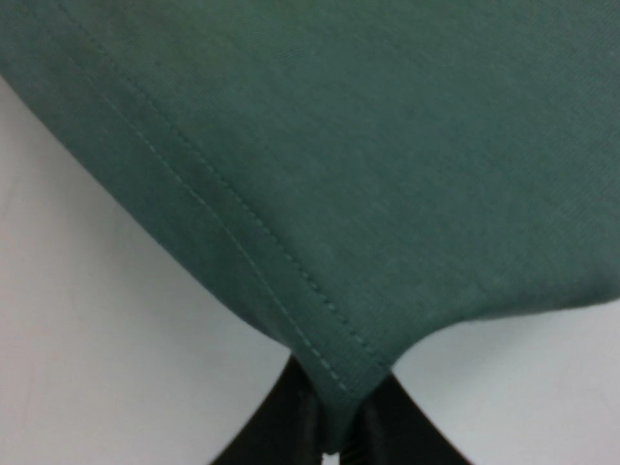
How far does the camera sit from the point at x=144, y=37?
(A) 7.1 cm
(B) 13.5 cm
B
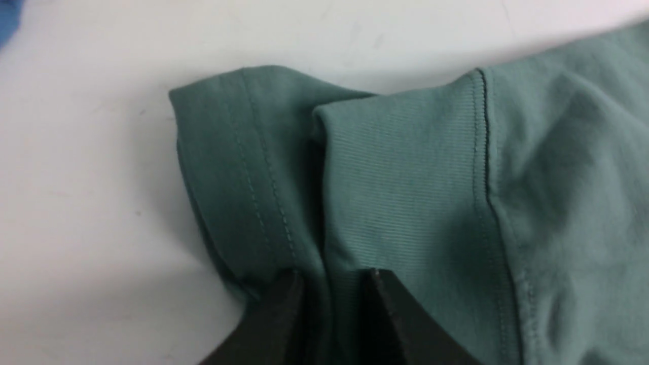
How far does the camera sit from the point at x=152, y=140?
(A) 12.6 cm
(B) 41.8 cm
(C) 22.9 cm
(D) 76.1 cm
A
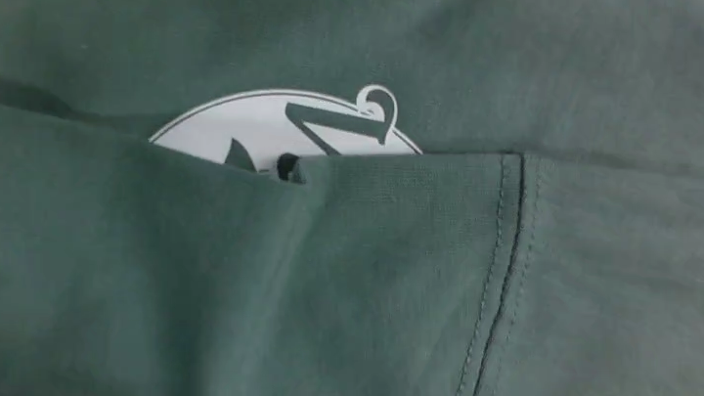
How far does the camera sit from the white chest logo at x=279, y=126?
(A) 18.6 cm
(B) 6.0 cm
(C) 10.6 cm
A
